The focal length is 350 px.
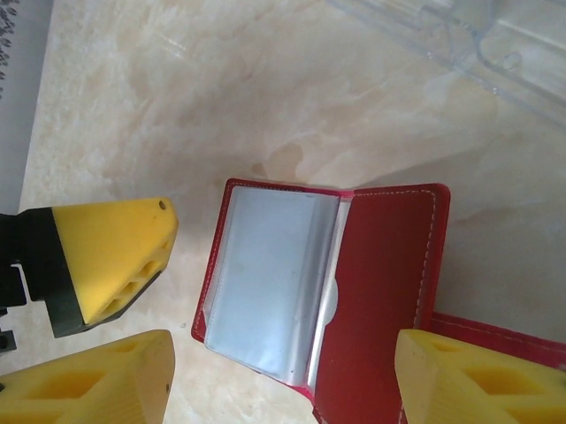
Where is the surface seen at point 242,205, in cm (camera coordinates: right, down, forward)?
(-2.3, -0.6, 20.2)

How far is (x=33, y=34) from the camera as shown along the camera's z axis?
1.994 ft

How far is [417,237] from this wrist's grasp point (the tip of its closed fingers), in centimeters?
6.5

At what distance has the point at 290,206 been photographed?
182 mm

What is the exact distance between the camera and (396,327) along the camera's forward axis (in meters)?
0.127

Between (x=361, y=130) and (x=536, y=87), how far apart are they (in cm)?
7.4

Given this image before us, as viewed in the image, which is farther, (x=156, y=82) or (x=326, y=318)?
(x=156, y=82)

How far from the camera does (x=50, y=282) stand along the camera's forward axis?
0.156 metres

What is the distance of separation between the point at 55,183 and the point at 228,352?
0.389 meters

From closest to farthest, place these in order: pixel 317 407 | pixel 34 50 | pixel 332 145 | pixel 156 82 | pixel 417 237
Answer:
1. pixel 417 237
2. pixel 317 407
3. pixel 332 145
4. pixel 156 82
5. pixel 34 50

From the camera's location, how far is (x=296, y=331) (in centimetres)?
16.8

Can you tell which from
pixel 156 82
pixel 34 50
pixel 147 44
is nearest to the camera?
pixel 156 82

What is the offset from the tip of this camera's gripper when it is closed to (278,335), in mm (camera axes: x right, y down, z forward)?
(-3, 24, 78)

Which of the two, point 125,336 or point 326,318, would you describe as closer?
point 326,318

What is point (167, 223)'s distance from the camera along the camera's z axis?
0.491 ft

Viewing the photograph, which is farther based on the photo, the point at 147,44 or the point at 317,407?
the point at 147,44

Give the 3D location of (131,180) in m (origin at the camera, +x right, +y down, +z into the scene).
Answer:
(-0.140, -0.033, 0.321)

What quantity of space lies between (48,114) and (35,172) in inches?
3.50

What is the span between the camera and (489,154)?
0.140m

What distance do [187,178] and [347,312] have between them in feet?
0.554

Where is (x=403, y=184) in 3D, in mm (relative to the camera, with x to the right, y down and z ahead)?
(55, -15, 160)

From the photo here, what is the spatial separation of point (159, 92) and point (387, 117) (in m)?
0.226

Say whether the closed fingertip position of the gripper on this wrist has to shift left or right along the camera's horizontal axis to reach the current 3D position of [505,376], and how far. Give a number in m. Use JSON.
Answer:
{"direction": "right", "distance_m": 0.044}

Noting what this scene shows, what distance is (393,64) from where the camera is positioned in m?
0.172

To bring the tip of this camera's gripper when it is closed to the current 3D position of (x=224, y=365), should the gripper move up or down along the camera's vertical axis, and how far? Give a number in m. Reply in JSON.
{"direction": "down", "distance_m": 0.056}

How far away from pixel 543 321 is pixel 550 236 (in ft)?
0.099

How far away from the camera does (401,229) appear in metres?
0.133
